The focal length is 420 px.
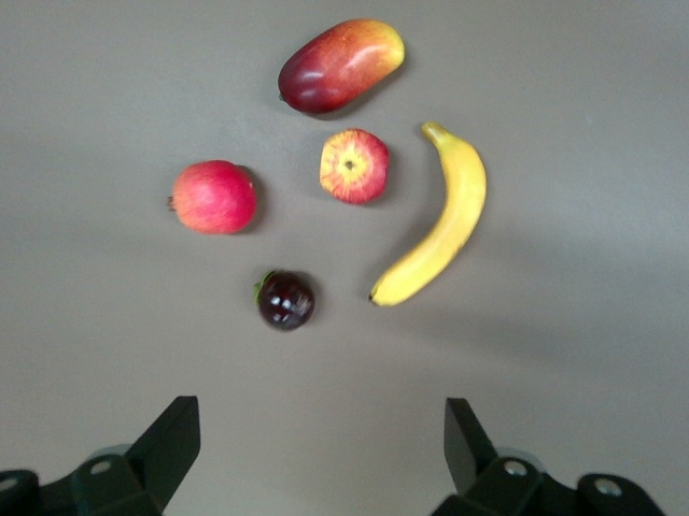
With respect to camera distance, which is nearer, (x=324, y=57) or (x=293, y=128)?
(x=324, y=57)

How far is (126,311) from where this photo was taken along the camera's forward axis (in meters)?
0.491

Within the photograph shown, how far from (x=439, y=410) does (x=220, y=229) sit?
1.026 feet

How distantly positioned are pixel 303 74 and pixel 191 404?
32.1 cm

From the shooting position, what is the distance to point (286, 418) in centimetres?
49.6

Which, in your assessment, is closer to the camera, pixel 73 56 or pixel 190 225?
pixel 190 225

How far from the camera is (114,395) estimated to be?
1.679 ft

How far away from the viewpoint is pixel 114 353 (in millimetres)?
501

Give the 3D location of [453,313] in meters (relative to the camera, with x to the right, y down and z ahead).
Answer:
(0.115, 0.055, 0.455)

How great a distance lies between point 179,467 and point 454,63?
0.415m

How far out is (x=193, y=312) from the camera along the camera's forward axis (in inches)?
19.02

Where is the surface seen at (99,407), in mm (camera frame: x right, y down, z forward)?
(-311, 182, 517)

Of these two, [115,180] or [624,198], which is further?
[115,180]

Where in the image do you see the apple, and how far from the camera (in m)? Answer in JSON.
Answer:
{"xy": [353, 166], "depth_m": 0.375}

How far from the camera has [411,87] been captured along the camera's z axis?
1.376 ft

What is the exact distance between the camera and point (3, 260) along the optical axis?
1.615 feet

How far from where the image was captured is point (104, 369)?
0.507 m

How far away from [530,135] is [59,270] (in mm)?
546
